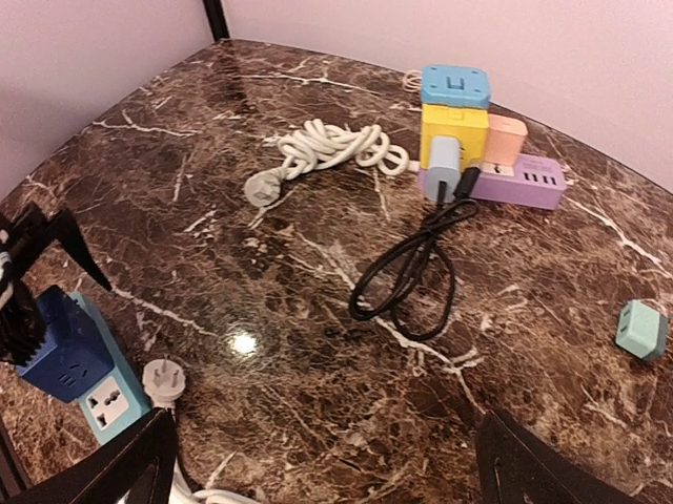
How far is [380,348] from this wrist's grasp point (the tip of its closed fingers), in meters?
0.183

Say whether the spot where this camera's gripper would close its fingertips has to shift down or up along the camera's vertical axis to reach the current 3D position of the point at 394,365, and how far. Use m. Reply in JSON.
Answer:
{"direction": "down", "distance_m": 0.034}

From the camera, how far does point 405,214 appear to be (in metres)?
0.345

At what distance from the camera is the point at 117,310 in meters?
0.311

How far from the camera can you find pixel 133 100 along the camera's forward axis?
57.2 cm

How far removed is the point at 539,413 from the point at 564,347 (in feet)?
0.204

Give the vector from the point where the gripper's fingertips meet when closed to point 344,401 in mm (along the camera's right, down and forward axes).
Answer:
(13, 57, 156)

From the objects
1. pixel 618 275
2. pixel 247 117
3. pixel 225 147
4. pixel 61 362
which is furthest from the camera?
pixel 247 117

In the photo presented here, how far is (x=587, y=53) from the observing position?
0.329 m

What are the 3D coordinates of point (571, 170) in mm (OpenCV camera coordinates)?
(300, -101, 364)

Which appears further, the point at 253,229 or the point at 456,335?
the point at 253,229

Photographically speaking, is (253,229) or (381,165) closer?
(253,229)

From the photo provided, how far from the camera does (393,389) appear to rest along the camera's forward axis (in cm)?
25.1

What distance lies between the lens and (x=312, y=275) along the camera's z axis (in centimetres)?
31.5

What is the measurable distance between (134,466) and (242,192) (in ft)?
1.114

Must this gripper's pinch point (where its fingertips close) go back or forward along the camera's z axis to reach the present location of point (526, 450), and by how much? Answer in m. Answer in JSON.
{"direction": "back", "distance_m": 0.026}

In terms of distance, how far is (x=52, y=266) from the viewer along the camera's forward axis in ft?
1.161

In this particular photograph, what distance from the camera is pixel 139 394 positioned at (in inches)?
9.46

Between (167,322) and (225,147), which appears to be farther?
(225,147)

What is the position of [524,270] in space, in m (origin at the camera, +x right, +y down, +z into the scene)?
(0.180, 0.016, 0.296)

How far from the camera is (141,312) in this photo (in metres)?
0.308

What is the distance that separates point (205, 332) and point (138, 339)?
6.9cm

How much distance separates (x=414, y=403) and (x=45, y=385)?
27.7 centimetres

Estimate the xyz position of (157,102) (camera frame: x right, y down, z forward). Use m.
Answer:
(-0.296, -0.264, 0.546)

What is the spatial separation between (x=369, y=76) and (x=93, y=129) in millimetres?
492

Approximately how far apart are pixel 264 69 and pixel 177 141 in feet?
0.699

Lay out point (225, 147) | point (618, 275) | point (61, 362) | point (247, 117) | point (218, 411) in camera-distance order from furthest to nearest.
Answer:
point (247, 117) > point (225, 147) > point (618, 275) > point (218, 411) > point (61, 362)
